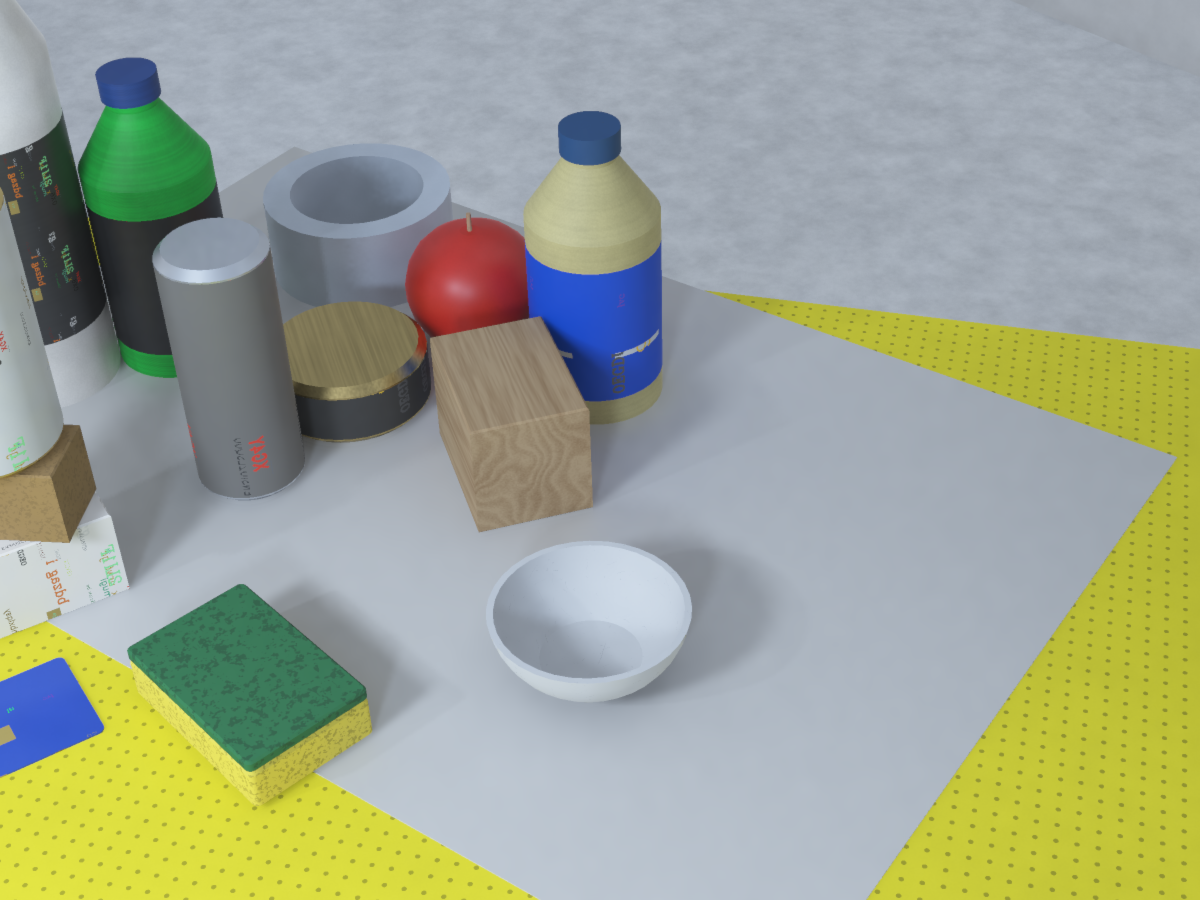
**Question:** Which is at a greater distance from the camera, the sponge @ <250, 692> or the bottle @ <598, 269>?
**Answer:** the bottle

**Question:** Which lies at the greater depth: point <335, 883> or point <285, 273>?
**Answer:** point <285, 273>

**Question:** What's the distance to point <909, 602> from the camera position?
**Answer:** ~814 millimeters

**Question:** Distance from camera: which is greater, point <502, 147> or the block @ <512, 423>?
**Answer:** point <502, 147>

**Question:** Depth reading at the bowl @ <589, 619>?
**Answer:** ~805 millimeters

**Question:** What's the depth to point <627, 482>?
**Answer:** ~887 millimeters

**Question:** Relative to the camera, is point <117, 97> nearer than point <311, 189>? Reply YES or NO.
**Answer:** YES

